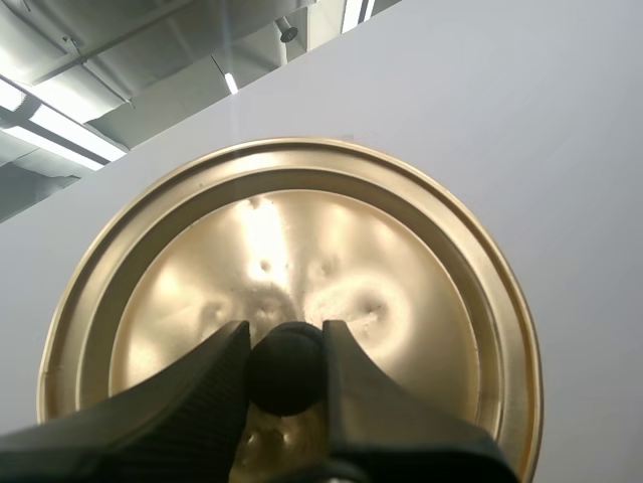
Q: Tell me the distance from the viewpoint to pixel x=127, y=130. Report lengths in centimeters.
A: Around 130.1 centimeters
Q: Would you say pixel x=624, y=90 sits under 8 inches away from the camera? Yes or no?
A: No
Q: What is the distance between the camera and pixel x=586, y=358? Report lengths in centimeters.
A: Around 31.9 centimeters
